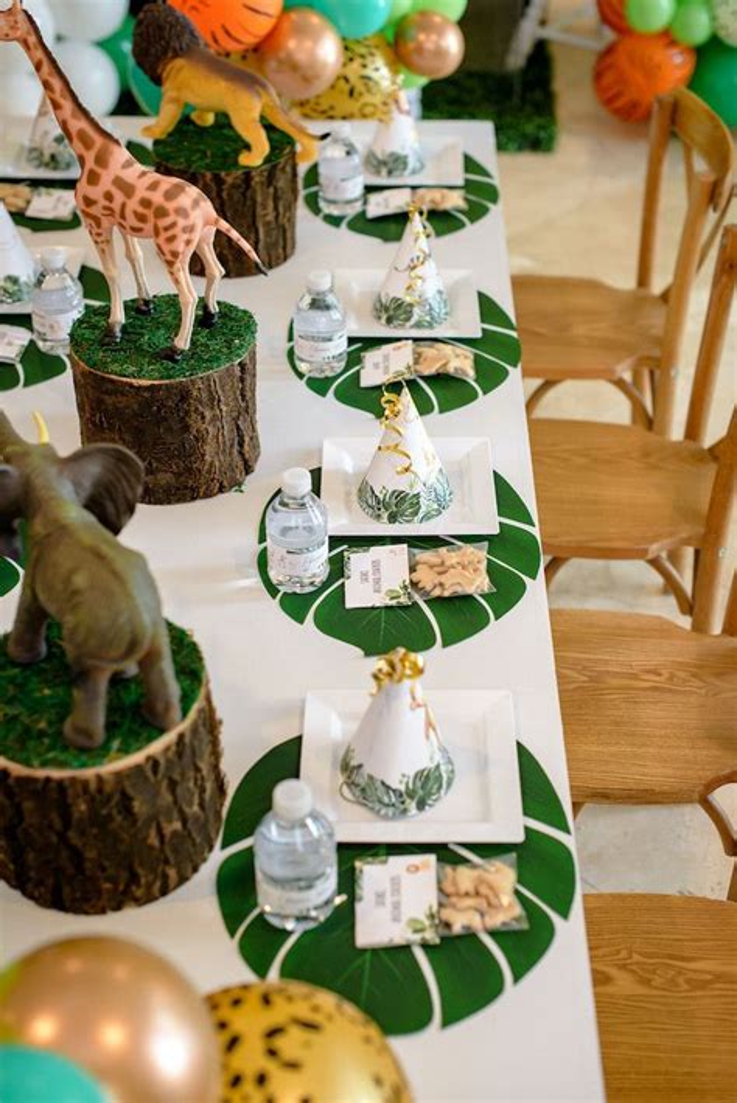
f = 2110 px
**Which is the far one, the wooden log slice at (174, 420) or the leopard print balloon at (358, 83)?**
leopard print balloon

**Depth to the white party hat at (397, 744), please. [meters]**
1.81

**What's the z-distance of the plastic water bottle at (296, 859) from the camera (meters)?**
1.73

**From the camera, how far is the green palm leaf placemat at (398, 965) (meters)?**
1.72

